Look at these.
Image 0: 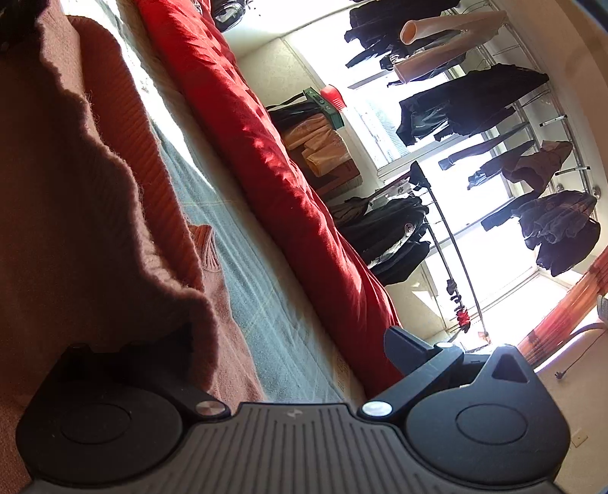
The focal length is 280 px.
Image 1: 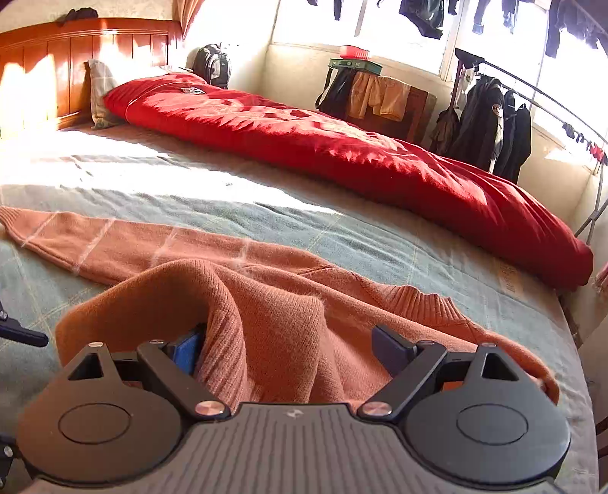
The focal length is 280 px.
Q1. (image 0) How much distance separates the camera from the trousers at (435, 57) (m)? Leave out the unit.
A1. 1.30

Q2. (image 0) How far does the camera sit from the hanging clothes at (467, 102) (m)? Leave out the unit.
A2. 1.20

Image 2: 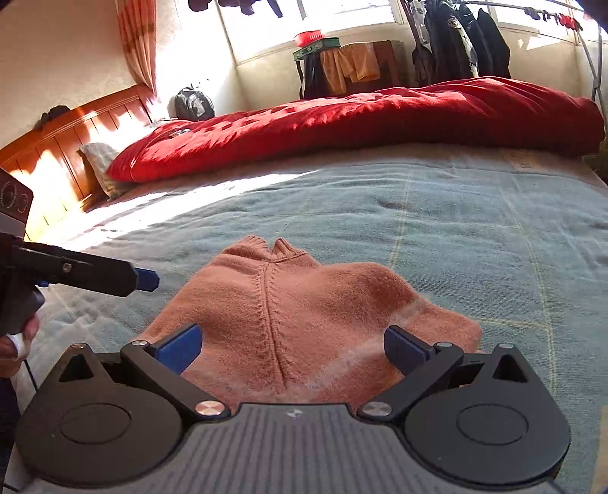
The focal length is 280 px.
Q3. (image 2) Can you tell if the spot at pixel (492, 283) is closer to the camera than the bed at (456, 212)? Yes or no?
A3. yes

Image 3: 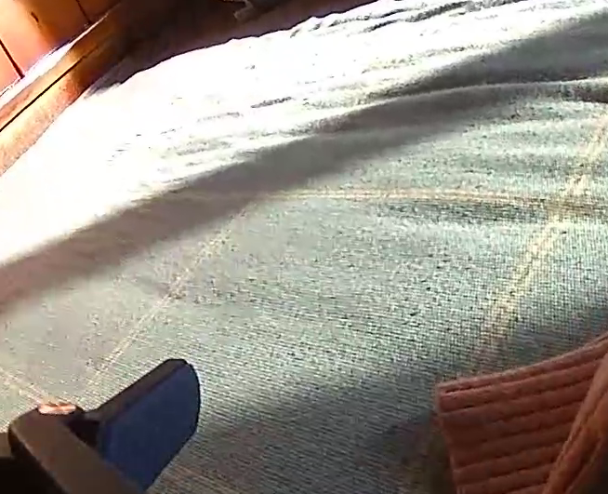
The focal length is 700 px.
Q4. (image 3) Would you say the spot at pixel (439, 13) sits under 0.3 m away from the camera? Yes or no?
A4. no

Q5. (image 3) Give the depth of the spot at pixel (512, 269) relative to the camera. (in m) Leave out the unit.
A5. 0.23

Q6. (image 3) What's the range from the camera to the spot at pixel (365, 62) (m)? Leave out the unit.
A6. 0.44

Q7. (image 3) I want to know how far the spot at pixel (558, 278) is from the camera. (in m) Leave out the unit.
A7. 0.22

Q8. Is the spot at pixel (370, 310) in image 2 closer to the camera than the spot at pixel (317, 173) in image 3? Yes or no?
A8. yes

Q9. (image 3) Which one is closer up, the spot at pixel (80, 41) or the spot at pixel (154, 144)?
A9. spot at pixel (154, 144)

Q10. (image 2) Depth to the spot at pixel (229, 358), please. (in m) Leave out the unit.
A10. 0.16

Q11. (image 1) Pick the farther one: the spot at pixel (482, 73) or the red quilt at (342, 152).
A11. spot at pixel (482, 73)

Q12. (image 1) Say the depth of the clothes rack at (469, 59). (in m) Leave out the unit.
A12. 1.05

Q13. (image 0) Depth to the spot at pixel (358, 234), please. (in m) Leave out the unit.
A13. 1.48

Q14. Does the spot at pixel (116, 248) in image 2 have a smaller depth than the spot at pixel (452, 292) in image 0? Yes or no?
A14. yes

